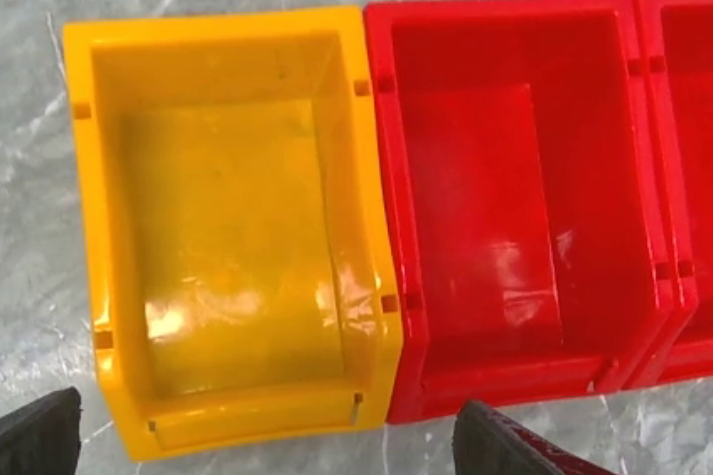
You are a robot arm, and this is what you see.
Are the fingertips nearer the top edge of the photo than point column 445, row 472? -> Yes.
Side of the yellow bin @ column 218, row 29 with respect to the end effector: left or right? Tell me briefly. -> Hmm, left.
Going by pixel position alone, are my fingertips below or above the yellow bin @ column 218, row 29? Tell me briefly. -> In the shot, the fingertips are below the yellow bin @ column 218, row 29.
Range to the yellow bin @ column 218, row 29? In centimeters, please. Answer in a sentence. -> Its depth is about 26.1 centimeters.
